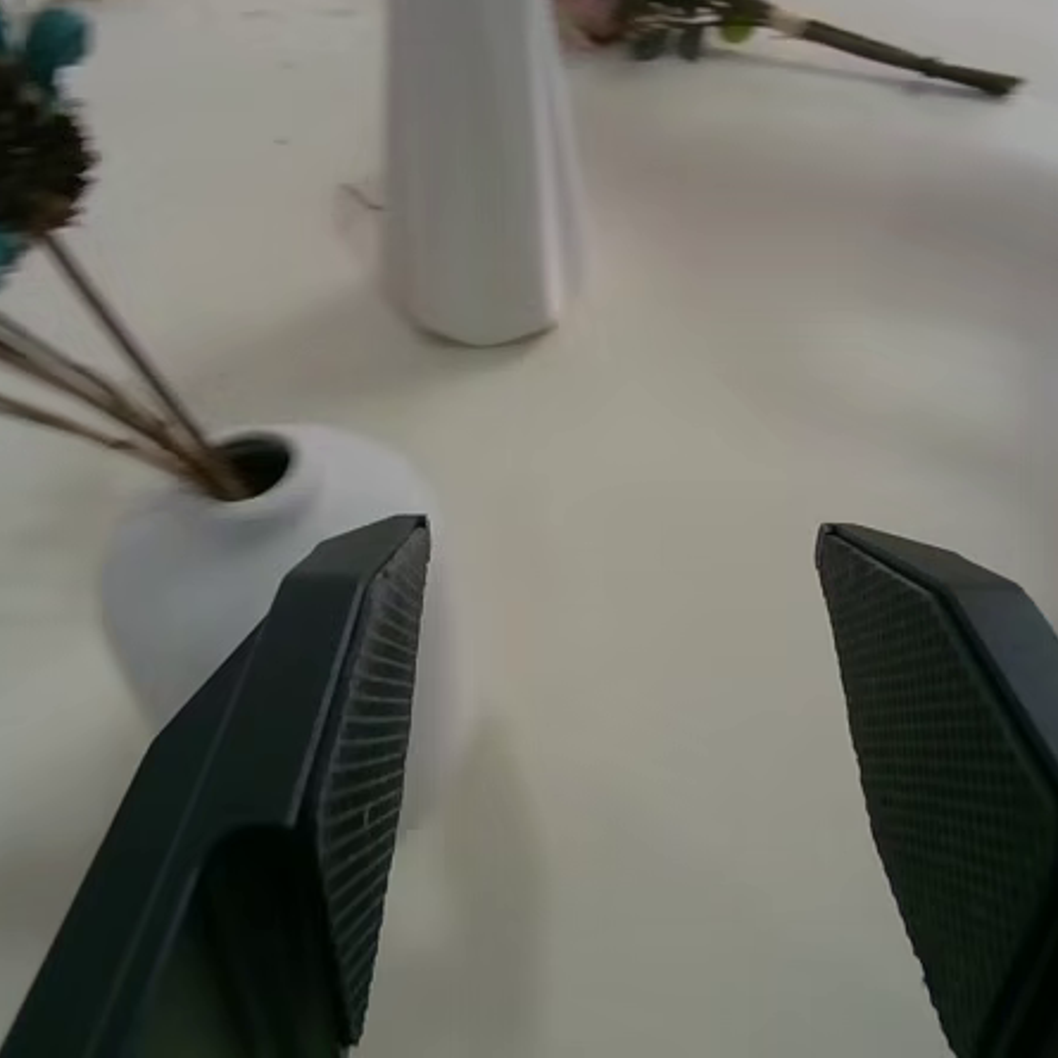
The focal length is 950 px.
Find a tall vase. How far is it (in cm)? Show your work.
Location: (481, 177)
Opposite edges: (388, 130), (571, 130)
Size in the image = 571 - 388 = 183 px
Physical size: about 5.9 cm
Depth = focal length * physical size / size in the image = 950 * 5.9 / 183 = 30.6 cm
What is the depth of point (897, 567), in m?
0.086
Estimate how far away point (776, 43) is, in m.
0.532
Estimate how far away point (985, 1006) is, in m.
0.067
